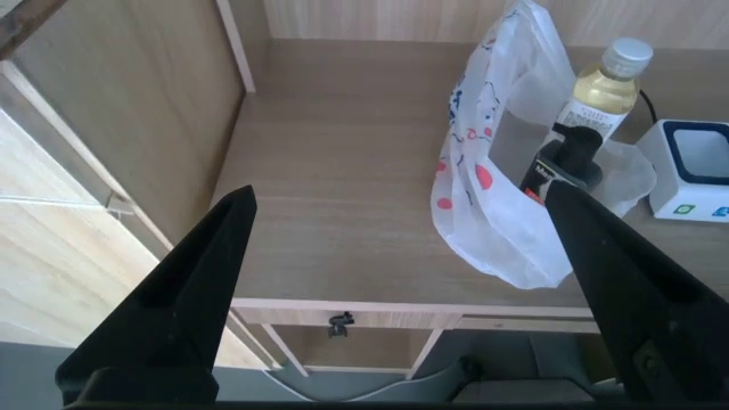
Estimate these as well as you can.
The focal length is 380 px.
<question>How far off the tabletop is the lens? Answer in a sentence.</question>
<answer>It's 0.386 m up.</answer>
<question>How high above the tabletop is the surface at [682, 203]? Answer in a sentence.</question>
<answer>Its height is 0.033 m.</answer>
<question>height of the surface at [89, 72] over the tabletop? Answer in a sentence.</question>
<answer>It's 0.199 m up.</answer>
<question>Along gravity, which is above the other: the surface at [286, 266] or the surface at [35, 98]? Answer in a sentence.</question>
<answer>It's the surface at [35, 98].</answer>
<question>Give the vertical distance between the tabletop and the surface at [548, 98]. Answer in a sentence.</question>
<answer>It's 0.042 m up.</answer>
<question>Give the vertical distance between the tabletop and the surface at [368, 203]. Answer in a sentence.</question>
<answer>It's 0.000 m up.</answer>
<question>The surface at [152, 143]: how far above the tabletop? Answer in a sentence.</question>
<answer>It's 0.106 m up.</answer>
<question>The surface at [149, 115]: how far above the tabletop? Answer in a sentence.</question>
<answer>It's 0.127 m up.</answer>
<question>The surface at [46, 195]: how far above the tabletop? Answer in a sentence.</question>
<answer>It's 0.121 m up.</answer>
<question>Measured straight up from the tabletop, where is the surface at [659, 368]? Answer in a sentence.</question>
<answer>Its height is 0.302 m.</answer>
